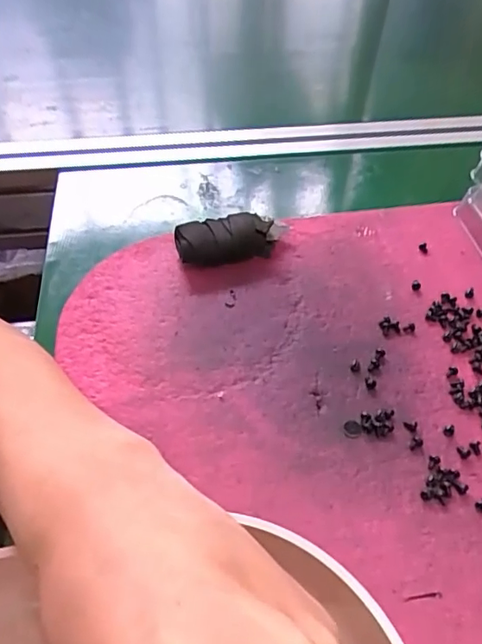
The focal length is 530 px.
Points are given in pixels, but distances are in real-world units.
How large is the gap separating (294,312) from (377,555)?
0.13 meters

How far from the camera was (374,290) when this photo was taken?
0.32m

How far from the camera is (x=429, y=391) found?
0.28 metres

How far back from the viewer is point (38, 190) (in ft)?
1.38

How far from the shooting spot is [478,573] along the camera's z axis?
223mm

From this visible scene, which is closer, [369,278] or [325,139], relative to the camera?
[369,278]

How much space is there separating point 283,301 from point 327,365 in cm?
4.9

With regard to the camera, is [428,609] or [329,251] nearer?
[428,609]

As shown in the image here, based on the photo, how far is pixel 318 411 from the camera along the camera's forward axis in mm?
268

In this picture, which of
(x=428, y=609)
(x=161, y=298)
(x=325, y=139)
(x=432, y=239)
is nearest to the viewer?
(x=428, y=609)

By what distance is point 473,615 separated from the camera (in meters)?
0.21

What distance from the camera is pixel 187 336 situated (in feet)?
0.97

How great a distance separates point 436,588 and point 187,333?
0.17 m

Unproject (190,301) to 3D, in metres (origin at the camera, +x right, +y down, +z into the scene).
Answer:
(-0.030, -0.012, 0.311)

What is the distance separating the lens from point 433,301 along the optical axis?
31.3cm

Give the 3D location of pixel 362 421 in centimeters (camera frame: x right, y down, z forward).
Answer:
(5.9, 4.8, 26.2)

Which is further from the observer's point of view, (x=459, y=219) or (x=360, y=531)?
(x=459, y=219)

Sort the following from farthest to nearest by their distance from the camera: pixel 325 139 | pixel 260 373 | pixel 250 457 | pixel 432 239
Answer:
pixel 325 139 > pixel 432 239 > pixel 260 373 > pixel 250 457

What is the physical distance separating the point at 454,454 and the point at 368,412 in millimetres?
44

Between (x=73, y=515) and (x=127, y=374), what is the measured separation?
0.425ft

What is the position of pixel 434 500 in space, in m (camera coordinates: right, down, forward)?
(0.086, 0.080, 0.240)

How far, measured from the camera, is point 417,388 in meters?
0.28

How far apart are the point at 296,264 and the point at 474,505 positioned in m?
0.16
